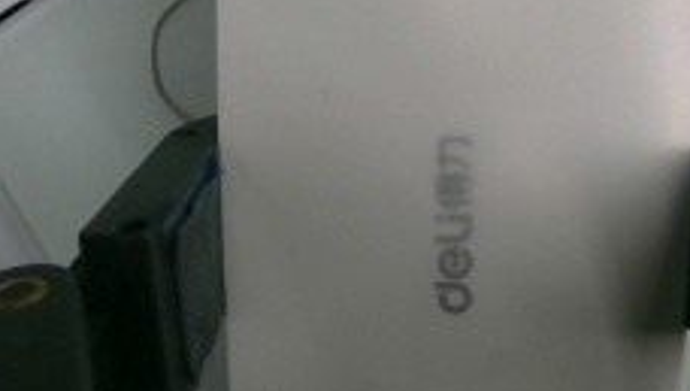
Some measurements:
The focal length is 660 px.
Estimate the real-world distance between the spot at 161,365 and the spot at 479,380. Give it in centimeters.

~4.0 centimeters.

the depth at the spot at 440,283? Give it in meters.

~0.086 meters.

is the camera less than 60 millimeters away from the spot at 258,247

No.

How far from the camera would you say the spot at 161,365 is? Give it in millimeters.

~74 millimeters.

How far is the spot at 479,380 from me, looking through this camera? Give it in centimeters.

~8.8 centimeters.

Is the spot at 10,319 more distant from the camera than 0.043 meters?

Yes.

